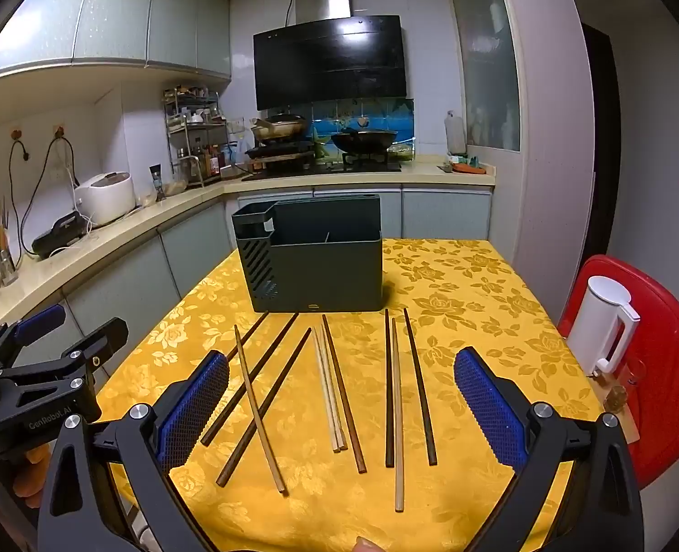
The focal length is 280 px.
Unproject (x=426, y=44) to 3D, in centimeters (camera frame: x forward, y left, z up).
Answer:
(113.7, -49.4, 132.4)

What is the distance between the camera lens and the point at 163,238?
0.843m

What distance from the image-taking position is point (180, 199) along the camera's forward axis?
39.88 inches

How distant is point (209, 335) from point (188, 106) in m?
1.429

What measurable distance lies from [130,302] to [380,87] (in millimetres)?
1484

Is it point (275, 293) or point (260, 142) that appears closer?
point (275, 293)

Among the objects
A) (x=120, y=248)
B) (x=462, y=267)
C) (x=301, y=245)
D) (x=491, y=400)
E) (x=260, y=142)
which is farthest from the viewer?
(x=260, y=142)

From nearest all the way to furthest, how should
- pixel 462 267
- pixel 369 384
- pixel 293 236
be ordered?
pixel 369 384
pixel 293 236
pixel 462 267

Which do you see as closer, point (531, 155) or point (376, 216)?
point (376, 216)

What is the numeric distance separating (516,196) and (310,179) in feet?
2.612

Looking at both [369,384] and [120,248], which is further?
[120,248]

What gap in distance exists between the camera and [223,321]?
1.398ft

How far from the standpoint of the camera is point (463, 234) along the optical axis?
3.604 feet

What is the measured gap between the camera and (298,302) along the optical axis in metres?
0.430

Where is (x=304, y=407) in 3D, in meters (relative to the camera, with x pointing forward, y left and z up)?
(0.275, 0.037, -0.141)

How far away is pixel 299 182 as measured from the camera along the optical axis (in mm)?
1122

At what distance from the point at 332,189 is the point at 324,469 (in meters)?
1.051

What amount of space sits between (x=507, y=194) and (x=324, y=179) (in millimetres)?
717

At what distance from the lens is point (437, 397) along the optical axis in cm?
27.0

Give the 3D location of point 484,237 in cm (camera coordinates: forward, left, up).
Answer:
(108.3, -62.1, 16.4)

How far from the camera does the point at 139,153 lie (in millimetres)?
1012

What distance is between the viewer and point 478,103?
3.411ft

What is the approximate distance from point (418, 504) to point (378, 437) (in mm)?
81
